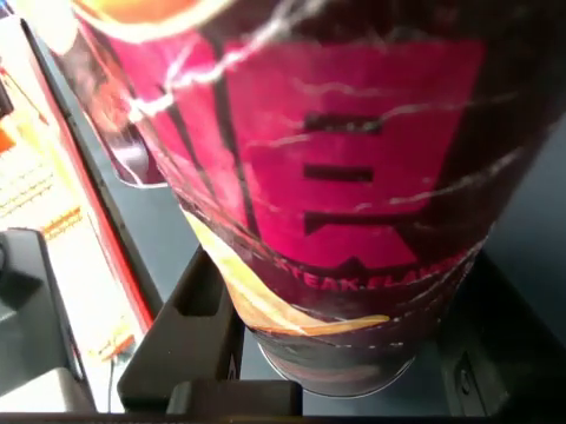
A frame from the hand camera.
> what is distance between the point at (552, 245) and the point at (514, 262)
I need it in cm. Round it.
Around 2cm, point to point.
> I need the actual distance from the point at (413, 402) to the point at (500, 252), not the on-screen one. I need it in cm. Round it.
Just about 9cm.
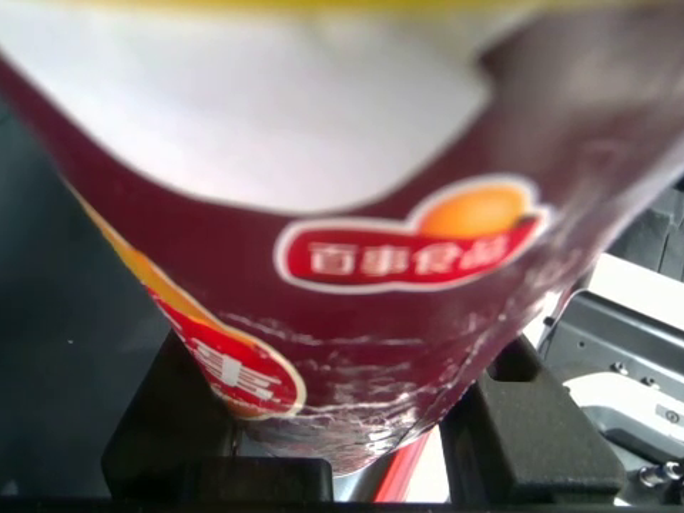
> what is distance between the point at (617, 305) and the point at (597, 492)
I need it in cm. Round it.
Around 44cm, point to point.
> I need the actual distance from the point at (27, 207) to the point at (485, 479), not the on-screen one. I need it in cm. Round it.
Just about 29cm.
